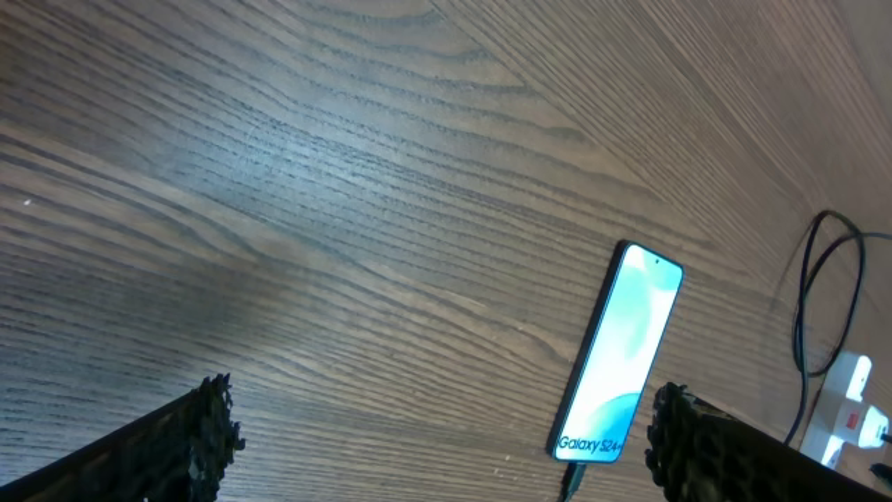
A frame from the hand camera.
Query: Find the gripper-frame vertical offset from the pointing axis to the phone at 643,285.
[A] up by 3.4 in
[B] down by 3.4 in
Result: B
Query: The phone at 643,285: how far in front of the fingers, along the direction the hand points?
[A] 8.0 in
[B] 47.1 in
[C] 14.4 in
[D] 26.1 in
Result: A
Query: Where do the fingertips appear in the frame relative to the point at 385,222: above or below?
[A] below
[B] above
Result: A
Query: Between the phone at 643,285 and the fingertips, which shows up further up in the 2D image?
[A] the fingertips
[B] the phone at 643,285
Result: B
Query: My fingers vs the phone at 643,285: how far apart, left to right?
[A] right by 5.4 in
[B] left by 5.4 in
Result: A
